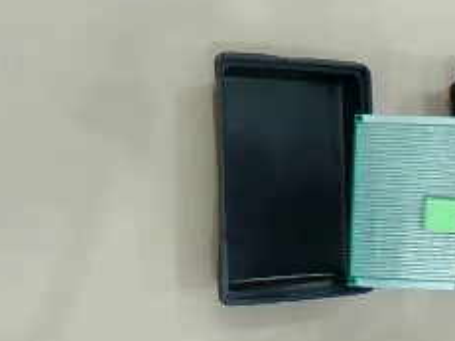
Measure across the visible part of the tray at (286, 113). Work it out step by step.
Physical size ~ 18.9 cm
Edges: (293, 60), (297, 301)
Size in pixels = sqrt((297 - 293)**2 + (301 - 60)**2) = 241 px
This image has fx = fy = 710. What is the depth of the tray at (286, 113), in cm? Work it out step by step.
Depth = focal length * physical size / size in pixels = 710 * 18.9 / 241 = 55.7 cm
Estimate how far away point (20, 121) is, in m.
0.487
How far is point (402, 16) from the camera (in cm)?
63.2
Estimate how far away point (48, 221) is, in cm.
49.7
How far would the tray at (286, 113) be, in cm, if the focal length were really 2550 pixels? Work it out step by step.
Depth = focal length * physical size / size in pixels = 2550 * 18.9 / 241 = 200.0 cm
